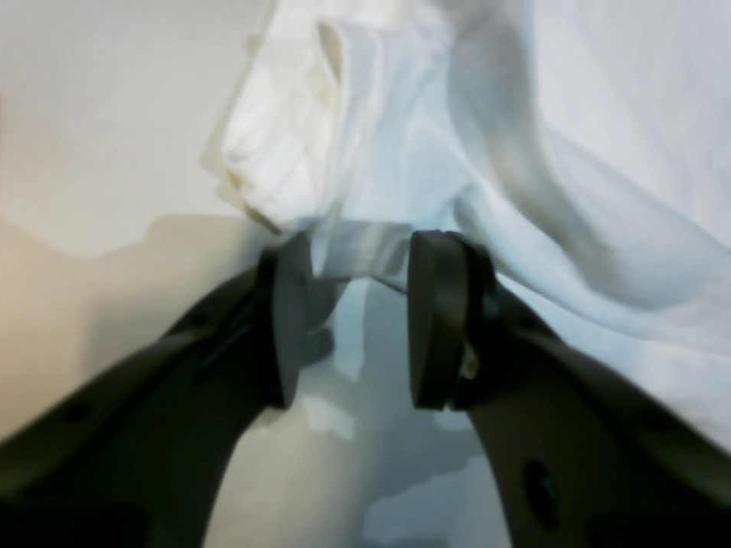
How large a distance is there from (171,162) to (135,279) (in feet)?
0.113

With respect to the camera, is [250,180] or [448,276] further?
[250,180]

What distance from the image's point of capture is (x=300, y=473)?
0.478 feet

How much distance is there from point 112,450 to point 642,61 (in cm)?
22.1

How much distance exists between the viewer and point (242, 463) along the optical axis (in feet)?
0.449

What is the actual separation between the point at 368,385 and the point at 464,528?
86 mm

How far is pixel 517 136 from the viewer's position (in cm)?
14.7

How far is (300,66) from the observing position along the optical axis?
0.400ft

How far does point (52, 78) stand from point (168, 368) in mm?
86

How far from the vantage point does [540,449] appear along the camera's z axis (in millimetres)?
73

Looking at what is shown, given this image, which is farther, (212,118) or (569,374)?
(212,118)

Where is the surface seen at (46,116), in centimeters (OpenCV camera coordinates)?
(-7.9, -3.9, 10.4)

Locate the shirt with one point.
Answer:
[642,229]

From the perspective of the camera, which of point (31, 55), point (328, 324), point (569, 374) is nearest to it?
point (569, 374)

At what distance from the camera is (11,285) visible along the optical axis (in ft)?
0.353

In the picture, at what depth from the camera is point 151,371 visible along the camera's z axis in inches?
2.65

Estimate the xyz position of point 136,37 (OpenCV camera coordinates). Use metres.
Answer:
(-0.059, -0.061, 0.108)

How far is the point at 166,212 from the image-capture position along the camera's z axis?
11.8 centimetres
